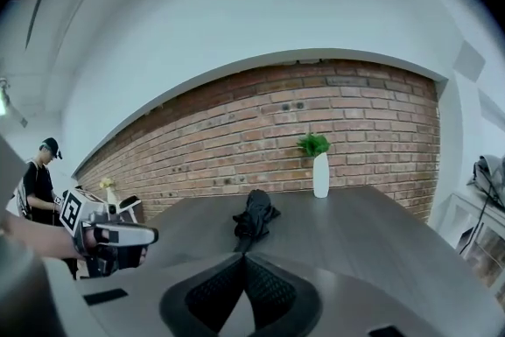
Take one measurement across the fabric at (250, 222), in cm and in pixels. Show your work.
Real size: about 10.7 cm
Endpoints: (239, 214), (267, 234)
Size in pixels = sqrt((267 - 239)^2 + (234 - 214)^2) = 34 px
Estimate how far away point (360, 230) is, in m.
0.32
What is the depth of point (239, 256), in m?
0.10
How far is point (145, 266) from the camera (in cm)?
31.7
